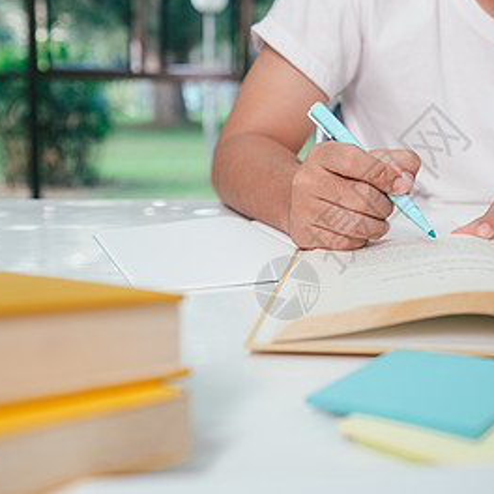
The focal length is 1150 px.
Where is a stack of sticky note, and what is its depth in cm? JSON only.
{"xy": [461, 410], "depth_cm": 48.9}
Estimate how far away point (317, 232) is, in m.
0.80
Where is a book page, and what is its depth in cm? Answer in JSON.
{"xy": [414, 272], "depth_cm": 65.6}
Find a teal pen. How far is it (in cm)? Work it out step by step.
Position in the image: (350, 139)
Opposite edges: (313, 105), (435, 236)
Size in pixels = √((435 - 313)² + (236 - 105)²) = 179 px
Actual size ≈ 12.8 cm
Distance = focal length · actual size / size in pixels = 1150 · 12.8 / 179 = 82.2 cm
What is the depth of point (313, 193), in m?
0.80
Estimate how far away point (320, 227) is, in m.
0.79
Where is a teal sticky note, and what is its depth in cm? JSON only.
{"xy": [433, 390], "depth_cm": 51.2}
